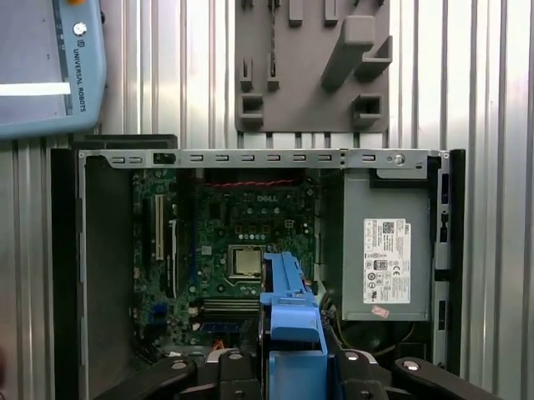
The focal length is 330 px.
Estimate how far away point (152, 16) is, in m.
0.45
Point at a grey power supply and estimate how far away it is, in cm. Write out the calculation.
Location: (388, 251)
Opposite edges: (377, 188), (377, 319)
Size in the image = 319 − 188 = 131 px
True size ≈ 12.0 cm
Distance = focal length × true size / size in the image = 330 × 12.0 / 131 = 30.2 cm
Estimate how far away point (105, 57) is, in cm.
42.0
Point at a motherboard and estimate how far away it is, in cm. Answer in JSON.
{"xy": [238, 251], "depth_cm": 43.7}
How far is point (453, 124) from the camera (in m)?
0.45
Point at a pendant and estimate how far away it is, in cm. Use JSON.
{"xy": [42, 67], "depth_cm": 42.3}
